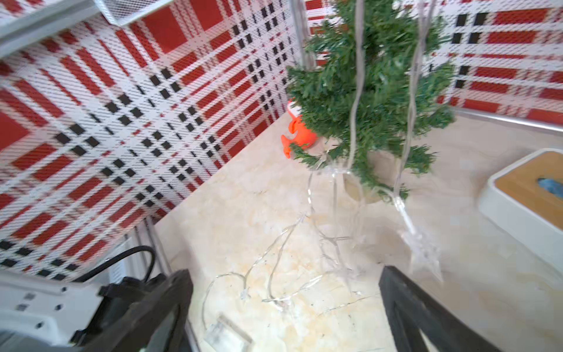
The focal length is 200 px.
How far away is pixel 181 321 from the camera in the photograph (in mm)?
89

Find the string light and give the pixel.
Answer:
(353,120)

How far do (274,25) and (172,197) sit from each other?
608mm

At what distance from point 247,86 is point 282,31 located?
0.684 ft

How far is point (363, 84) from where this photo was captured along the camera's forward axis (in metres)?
0.255

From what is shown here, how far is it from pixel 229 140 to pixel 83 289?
1.636 feet

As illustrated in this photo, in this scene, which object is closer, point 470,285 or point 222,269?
point 470,285

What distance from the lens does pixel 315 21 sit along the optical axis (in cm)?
65.0

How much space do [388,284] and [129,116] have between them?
0.598 m

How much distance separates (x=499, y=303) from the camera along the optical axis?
26.5 centimetres

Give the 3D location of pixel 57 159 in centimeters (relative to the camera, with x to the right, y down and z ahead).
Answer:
(-48.8, -2.7, 42.4)

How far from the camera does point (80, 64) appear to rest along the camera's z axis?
394 millimetres

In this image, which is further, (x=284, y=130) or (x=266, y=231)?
(x=284, y=130)

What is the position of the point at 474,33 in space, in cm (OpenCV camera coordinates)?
(40.9, -27.8, 42.0)

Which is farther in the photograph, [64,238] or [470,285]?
[64,238]

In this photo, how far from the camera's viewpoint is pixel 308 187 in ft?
1.555

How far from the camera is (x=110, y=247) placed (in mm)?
557

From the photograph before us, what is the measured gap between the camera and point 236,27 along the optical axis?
1.843 ft
